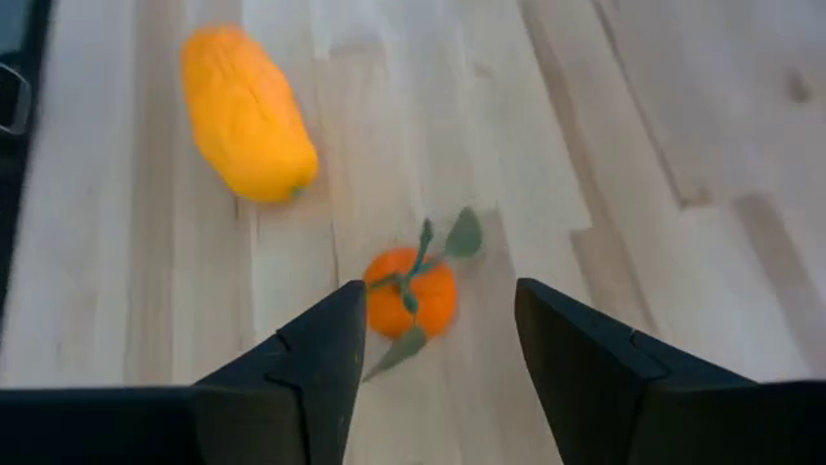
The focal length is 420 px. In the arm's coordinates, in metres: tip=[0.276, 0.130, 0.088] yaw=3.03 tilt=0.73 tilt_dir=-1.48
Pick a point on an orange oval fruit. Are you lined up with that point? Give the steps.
Orange oval fruit: at (253, 142)
Where the gripper would land if it went straight down: (467, 339)
Gap right in the picture ≈ -0.096 m
Gap up in the picture ≈ 0.088 m
Picture right, in the arm's axes = (cos(yaw), sin(yaw)) = (cos(3.03), sin(3.03)) = (-0.994, 0.111)
Picture up, in the arm's axes = (-sin(yaw), cos(yaw)) = (-0.111, -0.994)
Move = gap right × picture right + gap up × picture up = -0.096 × (-0.994, 0.111) + 0.088 × (-0.111, -0.994) = (0.086, -0.098) m
Goal = tip + move = (0.276, 0.130) + (0.086, -0.098) = (0.362, 0.032) m
Length of the move = √(0.086² + (-0.098)²) = 0.130 m
Lined up (within 0.02 m)? 0.130 ≥ 0.02, so no
